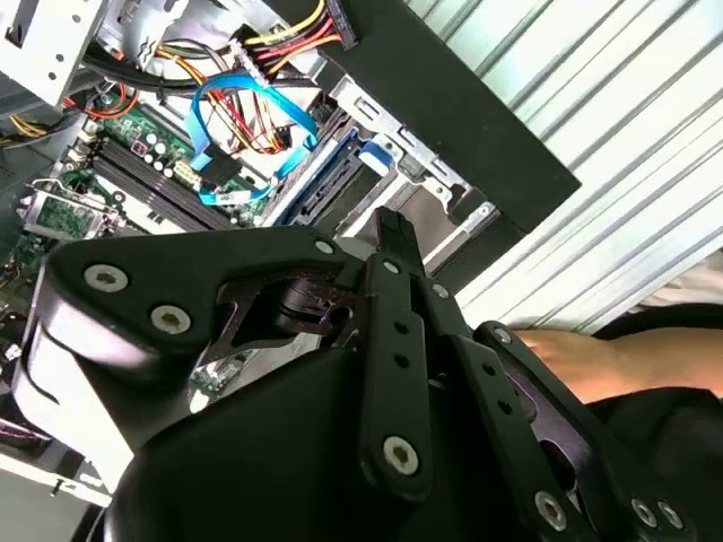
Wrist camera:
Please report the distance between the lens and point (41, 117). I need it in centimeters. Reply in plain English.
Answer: Point (41, 117) appears at a camera distance of 36.0 cm.
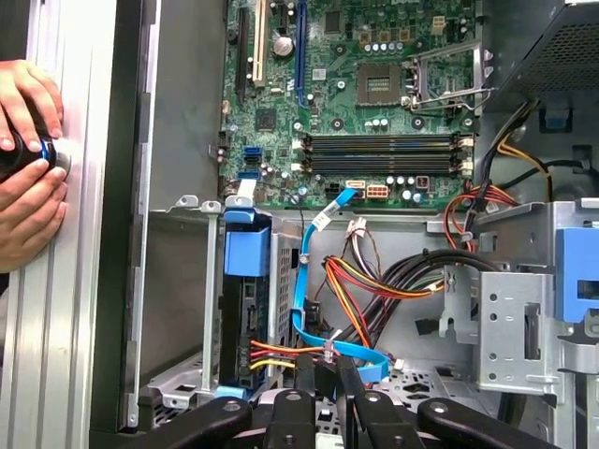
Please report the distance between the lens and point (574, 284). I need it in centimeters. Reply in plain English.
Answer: Point (574, 284) appears at a camera distance of 17.3 cm.
